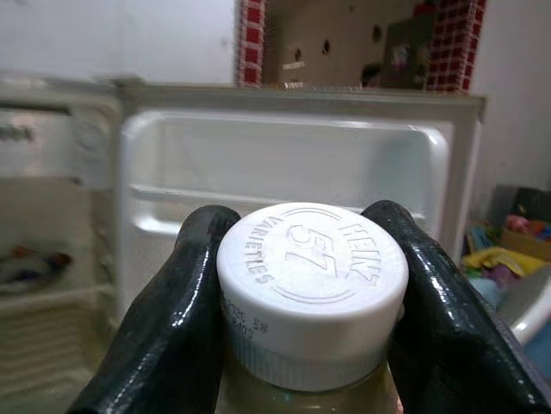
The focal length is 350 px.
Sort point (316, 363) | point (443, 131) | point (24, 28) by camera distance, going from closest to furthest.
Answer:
point (316, 363)
point (443, 131)
point (24, 28)

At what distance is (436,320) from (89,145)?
22.86 inches

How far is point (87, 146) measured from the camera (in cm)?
53.4

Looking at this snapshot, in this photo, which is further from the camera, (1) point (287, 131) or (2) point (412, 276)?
(1) point (287, 131)

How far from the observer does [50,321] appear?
0.77 m

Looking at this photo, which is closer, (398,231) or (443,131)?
(398,231)

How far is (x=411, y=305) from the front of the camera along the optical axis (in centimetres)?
6.5

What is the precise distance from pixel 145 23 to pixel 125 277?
0.73 meters

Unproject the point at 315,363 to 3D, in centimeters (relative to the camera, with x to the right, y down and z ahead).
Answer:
(0.7, 2.7, 5.9)

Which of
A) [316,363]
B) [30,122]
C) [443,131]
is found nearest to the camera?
[316,363]

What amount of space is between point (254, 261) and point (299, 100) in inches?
14.21

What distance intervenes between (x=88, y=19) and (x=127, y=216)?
0.71 meters

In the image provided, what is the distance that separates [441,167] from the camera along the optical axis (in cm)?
36.0

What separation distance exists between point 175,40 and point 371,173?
2.491 ft

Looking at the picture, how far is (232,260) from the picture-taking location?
0.214 ft

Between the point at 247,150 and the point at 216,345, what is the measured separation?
0.37m

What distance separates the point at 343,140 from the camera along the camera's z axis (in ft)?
1.29

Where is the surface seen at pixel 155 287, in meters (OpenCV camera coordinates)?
(-0.022, 0.015, 0.062)

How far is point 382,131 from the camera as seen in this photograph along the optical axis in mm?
384

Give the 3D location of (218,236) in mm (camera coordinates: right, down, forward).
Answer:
(-12, 7, 75)

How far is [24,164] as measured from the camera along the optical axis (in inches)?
19.85

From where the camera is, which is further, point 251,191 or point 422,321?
point 251,191

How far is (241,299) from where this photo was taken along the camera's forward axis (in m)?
0.06
